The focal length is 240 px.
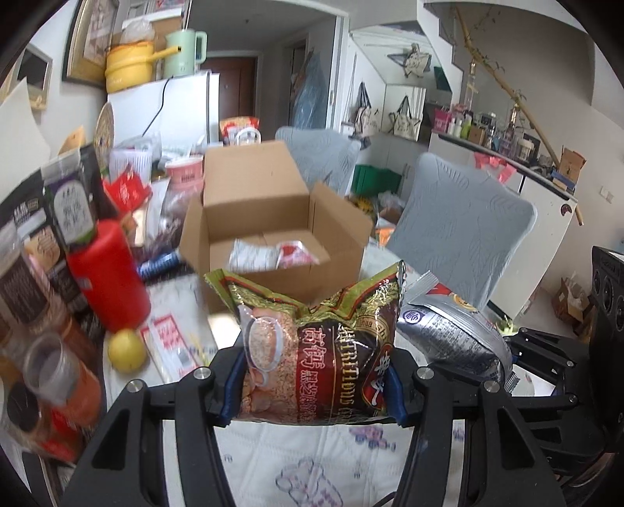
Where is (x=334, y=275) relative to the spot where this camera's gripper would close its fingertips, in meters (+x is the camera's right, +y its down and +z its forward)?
(0.034, -0.018, 0.211)

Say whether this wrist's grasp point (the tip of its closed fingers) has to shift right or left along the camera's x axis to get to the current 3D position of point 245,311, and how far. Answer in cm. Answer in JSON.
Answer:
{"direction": "left", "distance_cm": 2.2}

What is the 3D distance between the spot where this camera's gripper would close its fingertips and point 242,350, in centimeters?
5.1

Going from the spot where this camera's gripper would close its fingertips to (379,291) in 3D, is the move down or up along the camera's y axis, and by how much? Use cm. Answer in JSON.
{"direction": "up", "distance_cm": 2.4}

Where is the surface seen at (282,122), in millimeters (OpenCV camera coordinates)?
(-378, -1855, 2738)

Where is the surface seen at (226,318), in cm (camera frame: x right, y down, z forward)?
(-10.6, 6.8, 28.3)

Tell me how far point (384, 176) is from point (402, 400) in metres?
2.353

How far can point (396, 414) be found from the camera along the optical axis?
66 millimetres

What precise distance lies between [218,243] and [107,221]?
9.90 inches

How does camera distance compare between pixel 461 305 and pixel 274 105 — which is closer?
pixel 461 305

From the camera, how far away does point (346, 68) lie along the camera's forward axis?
1504 millimetres

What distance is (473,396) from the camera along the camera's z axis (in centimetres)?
6.1

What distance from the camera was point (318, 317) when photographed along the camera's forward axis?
8.4cm

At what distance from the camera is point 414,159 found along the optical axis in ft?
6.362

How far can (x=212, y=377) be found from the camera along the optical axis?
0.071 metres

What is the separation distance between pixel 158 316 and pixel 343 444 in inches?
12.32

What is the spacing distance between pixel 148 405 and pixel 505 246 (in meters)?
0.768

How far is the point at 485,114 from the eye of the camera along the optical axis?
113.4 centimetres

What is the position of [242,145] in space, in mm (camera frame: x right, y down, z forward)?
(-189, -330, 588)

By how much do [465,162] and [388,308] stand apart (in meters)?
1.676

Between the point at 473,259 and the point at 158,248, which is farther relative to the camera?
the point at 473,259

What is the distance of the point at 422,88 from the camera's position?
183.7cm

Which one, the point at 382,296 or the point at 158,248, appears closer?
the point at 382,296

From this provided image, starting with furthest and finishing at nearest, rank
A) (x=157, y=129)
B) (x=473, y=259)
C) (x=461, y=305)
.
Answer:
(x=157, y=129) → (x=473, y=259) → (x=461, y=305)

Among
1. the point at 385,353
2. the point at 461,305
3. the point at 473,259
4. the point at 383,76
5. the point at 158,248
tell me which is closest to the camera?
the point at 385,353

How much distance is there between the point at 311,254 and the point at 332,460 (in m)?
0.363

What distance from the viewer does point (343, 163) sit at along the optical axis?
26.72 inches
